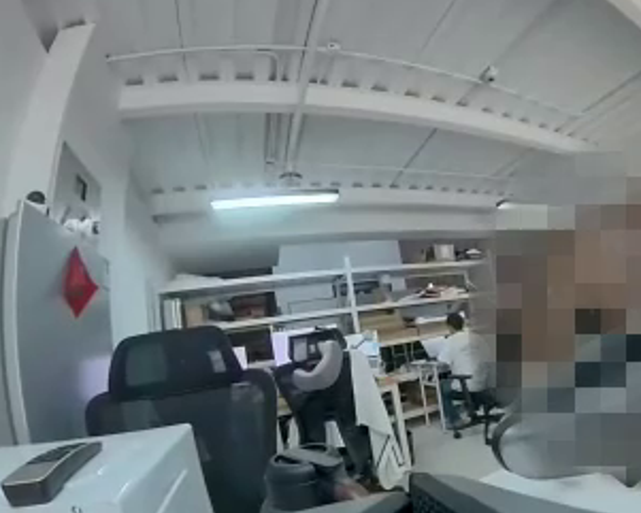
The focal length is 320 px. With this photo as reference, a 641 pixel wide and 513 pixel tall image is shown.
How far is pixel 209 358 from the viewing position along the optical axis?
87.9cm

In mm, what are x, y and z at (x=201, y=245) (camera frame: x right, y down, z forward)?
(-1396, -145, 3851)

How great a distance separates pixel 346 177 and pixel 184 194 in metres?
1.743

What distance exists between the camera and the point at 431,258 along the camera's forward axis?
3.804m

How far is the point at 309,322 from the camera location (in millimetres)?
3404

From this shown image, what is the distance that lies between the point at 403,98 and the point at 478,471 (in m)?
2.934

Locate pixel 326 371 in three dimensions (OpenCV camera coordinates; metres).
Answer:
(0.017, 0.568, 1.537)

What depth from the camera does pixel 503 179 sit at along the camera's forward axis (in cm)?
363.4

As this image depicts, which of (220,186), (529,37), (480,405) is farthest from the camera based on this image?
(220,186)

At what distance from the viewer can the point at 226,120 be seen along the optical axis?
257.4 centimetres

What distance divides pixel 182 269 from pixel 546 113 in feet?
15.212

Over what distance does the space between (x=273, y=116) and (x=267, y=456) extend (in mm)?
2445

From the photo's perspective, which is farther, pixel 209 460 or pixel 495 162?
pixel 495 162

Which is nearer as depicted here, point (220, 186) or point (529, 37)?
point (529, 37)

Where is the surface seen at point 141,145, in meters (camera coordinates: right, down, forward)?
(-1.513, -0.948, 2.669)

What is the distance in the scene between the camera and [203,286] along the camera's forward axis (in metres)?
3.315

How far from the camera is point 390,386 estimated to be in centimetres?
224.0

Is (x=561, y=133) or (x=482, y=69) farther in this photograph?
(x=561, y=133)

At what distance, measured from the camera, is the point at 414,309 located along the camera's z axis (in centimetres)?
368.6

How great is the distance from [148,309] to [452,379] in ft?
9.978

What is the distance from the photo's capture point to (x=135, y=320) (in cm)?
266.4

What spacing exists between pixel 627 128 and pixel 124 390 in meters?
4.234

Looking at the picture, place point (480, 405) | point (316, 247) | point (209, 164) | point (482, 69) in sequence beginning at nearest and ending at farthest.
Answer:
1. point (482, 69)
2. point (480, 405)
3. point (209, 164)
4. point (316, 247)
